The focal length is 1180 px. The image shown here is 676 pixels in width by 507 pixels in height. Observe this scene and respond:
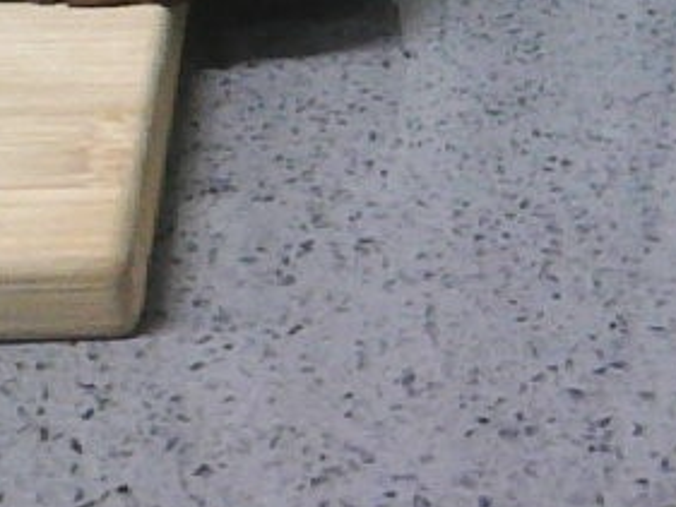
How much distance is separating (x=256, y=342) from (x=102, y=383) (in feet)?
0.083

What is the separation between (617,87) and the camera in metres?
0.257

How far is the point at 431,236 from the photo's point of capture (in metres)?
0.216

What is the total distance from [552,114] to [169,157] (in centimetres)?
8.0

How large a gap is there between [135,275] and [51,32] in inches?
2.81

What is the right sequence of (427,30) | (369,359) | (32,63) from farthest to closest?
(427,30)
(32,63)
(369,359)

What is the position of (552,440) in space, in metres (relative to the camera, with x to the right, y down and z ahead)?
(0.032, 0.028, 0.176)

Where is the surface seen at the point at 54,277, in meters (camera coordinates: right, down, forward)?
(-0.044, 0.004, 0.189)

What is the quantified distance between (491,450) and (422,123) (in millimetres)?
92

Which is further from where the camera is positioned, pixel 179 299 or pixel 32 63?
pixel 32 63

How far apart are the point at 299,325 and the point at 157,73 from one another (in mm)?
65

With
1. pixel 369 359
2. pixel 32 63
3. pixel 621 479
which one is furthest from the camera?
pixel 32 63

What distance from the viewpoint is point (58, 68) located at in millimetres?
232

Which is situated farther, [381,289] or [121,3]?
[121,3]

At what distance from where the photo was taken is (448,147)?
239 mm

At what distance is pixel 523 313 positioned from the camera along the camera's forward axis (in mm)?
199

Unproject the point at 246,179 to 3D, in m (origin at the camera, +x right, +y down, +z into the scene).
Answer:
(-0.018, -0.014, 0.231)

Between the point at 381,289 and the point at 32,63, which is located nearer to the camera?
the point at 381,289

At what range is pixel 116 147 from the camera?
0.210 metres

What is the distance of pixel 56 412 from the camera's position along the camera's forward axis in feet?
0.600

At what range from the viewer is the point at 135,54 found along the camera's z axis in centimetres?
23.7

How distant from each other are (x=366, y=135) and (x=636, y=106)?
0.058m

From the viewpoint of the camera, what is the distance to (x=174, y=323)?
198mm
